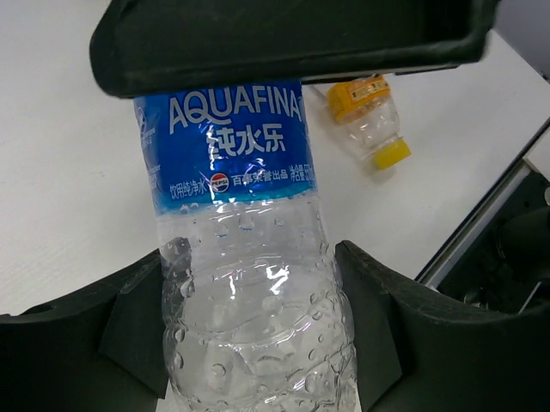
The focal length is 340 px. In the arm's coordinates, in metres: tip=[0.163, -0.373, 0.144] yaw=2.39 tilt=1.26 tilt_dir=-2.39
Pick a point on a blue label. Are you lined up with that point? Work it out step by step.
Blue label: at (226, 145)
Where the gripper would land if it went straight down: (264, 247)
Gap right in the picture: about -0.022 m
Gap up in the picture: about 0.013 m
Picture right, in the arm's axes = (cos(yaw), sin(yaw)) = (cos(2.39), sin(2.39)) = (-0.731, 0.683)
Picture up, in the arm's axes = (-sin(yaw), cos(yaw)) = (-0.683, -0.731)
Move = gap right * picture right + gap up * picture up = -0.022 * (-0.731, 0.683) + 0.013 * (-0.683, -0.731) = (0.007, -0.025) m
Goal = tip + move = (0.163, -0.373) + (0.007, -0.025) = (0.170, -0.398) m
Length of the move = sqrt(0.007^2 + (-0.025)^2) = 0.026 m
Lined up (within 0.02 m)? 0.026 >= 0.02, so no
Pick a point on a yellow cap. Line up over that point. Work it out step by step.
Yellow cap: at (392, 154)
Where the gripper would land if it went straight down: (264, 247)
Gap right in the picture: about 0.137 m
Gap up in the picture: about 0.120 m
Picture right, in the arm's axes = (cos(yaw), sin(yaw)) = (cos(2.39), sin(2.39)) = (-0.731, 0.683)
Picture up, in the arm's axes = (-sin(yaw), cos(yaw)) = (-0.683, -0.731)
Move = gap right * picture right + gap up * picture up = 0.137 * (-0.731, 0.683) + 0.120 * (-0.683, -0.731) = (-0.182, 0.006) m
Goal = tip + move = (0.163, -0.373) + (-0.182, 0.006) = (-0.019, -0.367) m
Length of the move = sqrt((-0.182)^2 + 0.006^2) = 0.182 m
Lined up before moving (within 0.02 m)? 0.182 >= 0.02, so no
